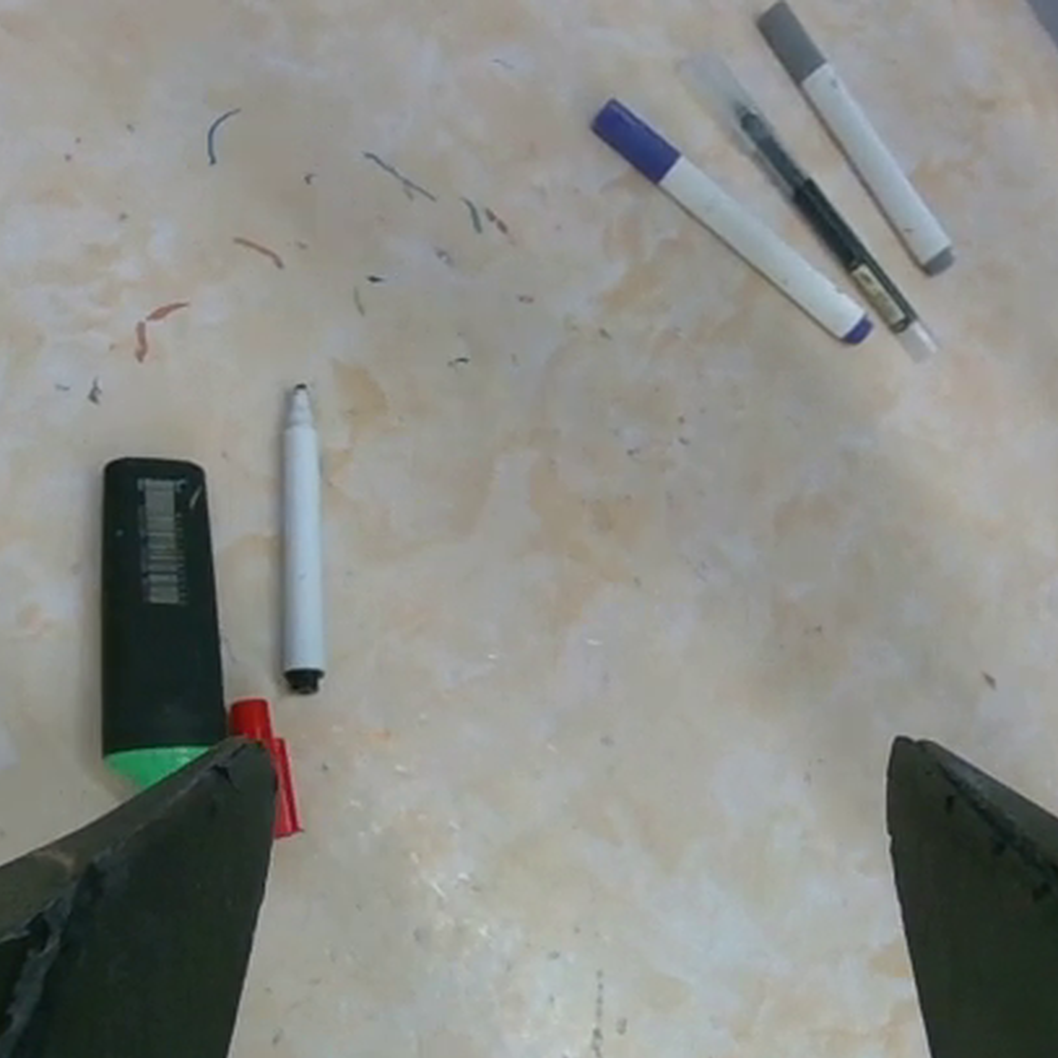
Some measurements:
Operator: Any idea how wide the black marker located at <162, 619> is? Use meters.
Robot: About 0.025 m
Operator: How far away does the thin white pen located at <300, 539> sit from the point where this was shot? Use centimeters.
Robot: About 28.9 cm
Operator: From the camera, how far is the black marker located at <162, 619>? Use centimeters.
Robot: About 26.1 cm
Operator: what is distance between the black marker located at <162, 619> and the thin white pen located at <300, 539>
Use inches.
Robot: About 1.7 in
